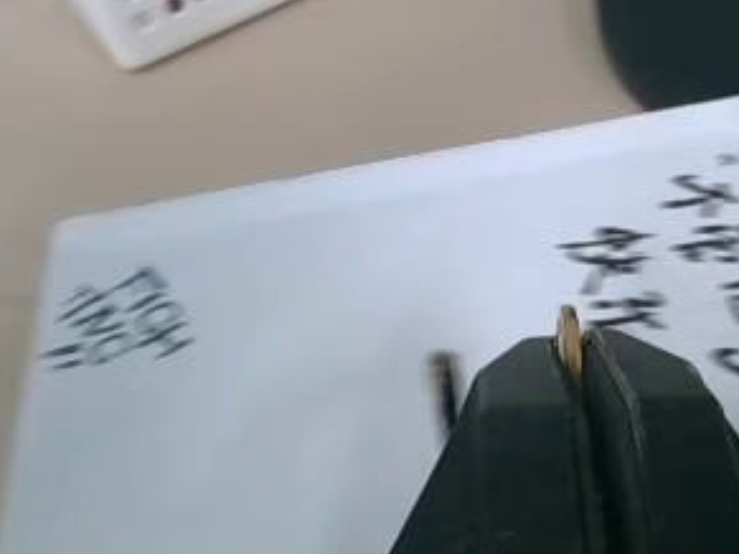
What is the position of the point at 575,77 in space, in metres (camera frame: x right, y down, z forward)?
(0.082, -0.079, 0.394)

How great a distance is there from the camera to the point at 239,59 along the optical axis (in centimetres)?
45.5

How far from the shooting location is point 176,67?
462 mm

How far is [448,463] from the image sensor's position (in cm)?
7.6

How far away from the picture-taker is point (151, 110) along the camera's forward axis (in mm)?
445

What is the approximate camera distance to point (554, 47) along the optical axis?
0.410 metres

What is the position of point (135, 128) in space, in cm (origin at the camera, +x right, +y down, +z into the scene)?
(-9.7, -6.3, 43.9)

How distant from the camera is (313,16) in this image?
0.461 metres

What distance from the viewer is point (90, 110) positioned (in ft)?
1.495

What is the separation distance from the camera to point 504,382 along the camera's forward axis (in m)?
0.081

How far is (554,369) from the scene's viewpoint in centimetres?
8.2
